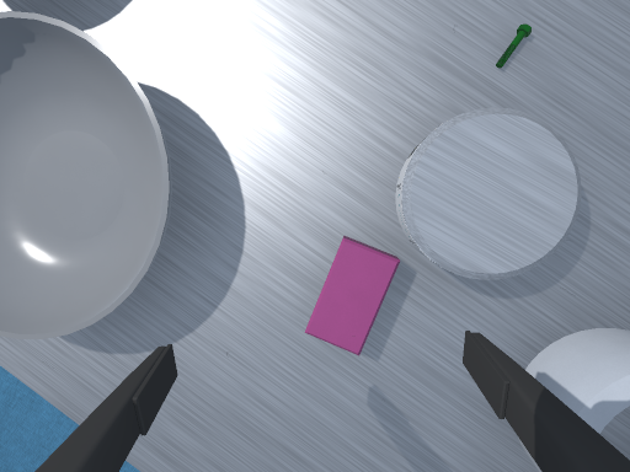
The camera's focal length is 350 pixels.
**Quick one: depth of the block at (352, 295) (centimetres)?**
19.8 cm.

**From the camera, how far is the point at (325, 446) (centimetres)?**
22.7 cm.

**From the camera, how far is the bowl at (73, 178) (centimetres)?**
22.7 cm.

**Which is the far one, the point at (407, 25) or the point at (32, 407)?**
The point at (32, 407).

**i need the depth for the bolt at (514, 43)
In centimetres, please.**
19.2 cm.

